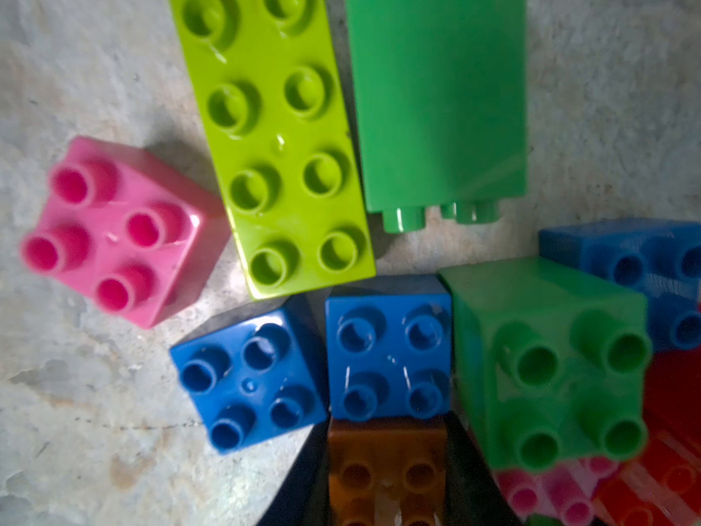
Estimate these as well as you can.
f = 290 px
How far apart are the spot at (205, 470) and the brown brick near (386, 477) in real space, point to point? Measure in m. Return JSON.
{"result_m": 0.065}
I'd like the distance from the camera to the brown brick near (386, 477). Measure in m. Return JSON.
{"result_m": 0.078}
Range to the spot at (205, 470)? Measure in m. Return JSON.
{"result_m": 0.106}
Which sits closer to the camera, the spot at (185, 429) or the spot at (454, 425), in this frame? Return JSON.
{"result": "spot at (454, 425)"}
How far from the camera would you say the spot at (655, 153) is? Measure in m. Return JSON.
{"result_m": 0.076}
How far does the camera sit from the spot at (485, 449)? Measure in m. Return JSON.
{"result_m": 0.059}
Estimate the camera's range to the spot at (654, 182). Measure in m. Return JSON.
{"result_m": 0.077}
